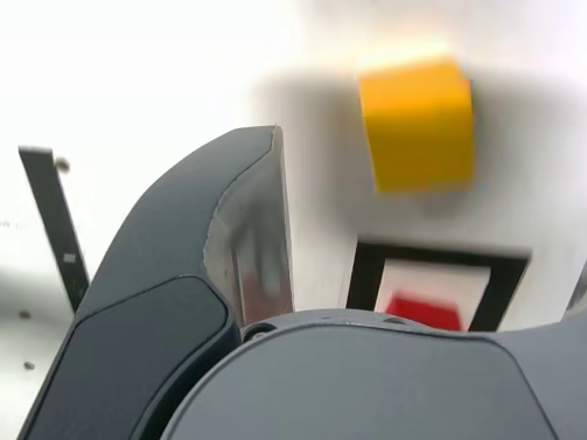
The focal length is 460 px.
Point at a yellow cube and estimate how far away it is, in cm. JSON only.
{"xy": [416, 105], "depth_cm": 17.2}
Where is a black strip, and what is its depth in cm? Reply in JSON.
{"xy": [37, 160], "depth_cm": 25.2}
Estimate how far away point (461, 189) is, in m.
0.235
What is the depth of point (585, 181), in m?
0.225
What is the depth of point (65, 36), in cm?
21.1
